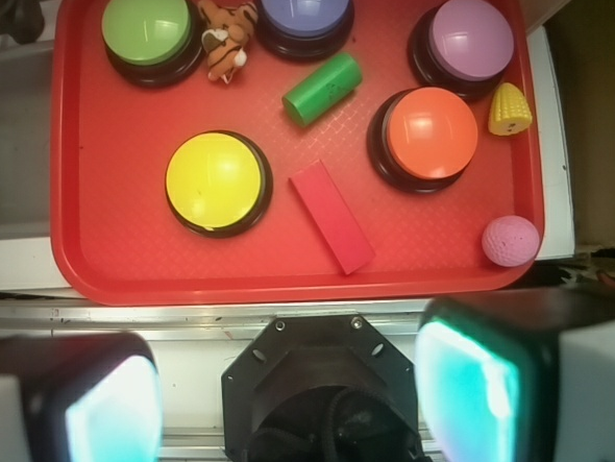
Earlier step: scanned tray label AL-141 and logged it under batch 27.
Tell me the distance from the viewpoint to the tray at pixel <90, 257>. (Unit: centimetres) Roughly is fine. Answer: Roughly 28 centimeters.
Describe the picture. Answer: A robot gripper is in front of a red tray holding several colourful round buttons, a toy tiger, a green cylinder, a red block, a yellow corn-like toy and a pink dimpled ball.
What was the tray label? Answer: The tray label was AL-141.
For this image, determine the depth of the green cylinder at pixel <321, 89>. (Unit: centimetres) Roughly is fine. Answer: Roughly 27 centimeters.
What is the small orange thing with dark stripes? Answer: It is a small toy tiger.
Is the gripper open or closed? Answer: Wide open.
